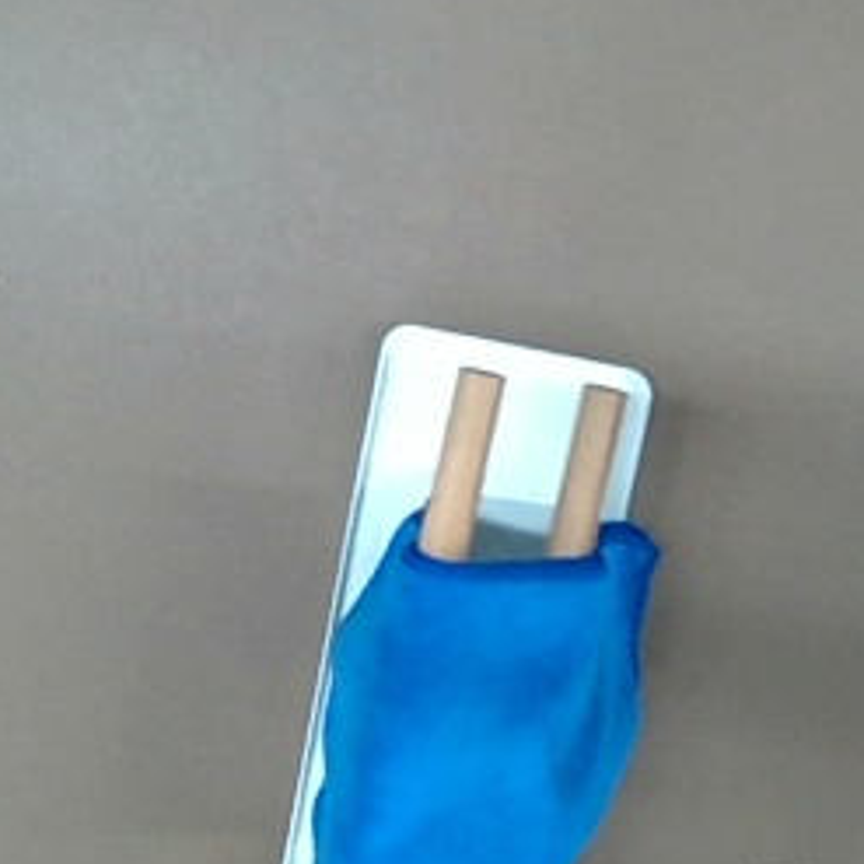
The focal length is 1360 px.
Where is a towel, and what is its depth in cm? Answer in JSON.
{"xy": [480, 722], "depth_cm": 43.8}
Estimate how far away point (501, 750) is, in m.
0.442
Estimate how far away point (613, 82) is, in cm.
53.3
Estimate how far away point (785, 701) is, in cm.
56.2
